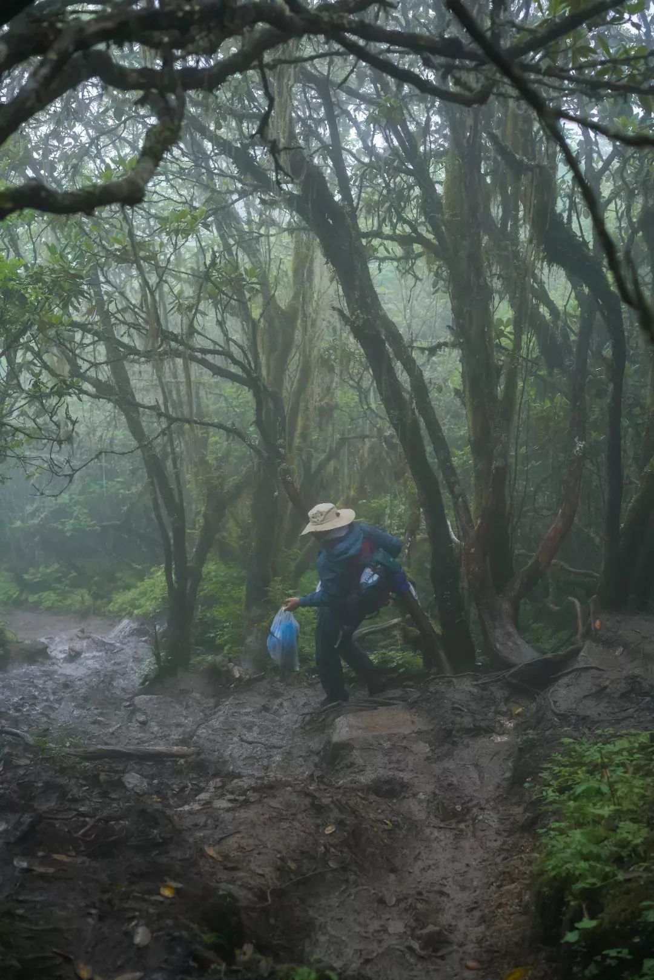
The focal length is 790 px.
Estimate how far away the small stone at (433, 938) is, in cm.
400.4
